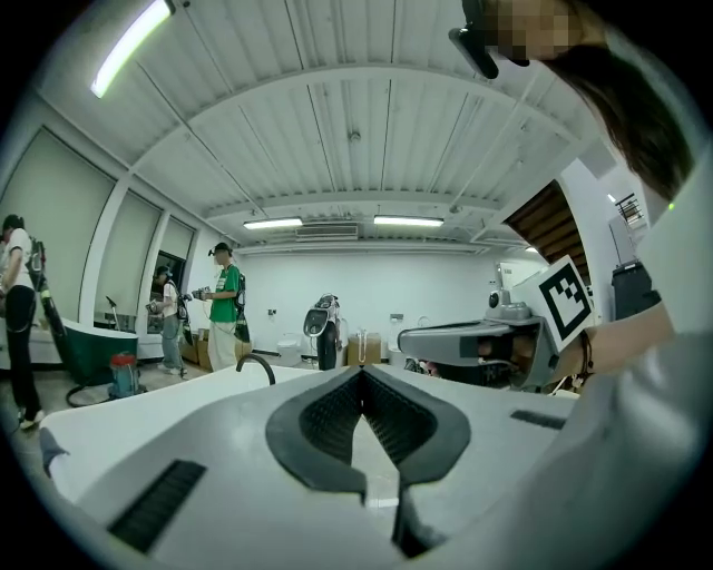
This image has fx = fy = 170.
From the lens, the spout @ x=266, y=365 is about 575 mm away.
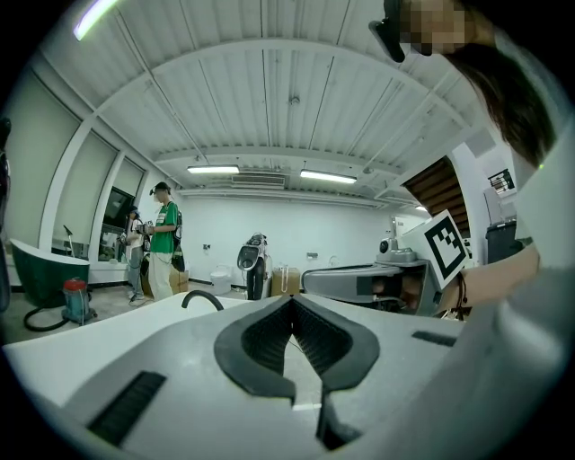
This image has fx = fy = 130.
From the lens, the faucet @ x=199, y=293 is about 422 mm away.
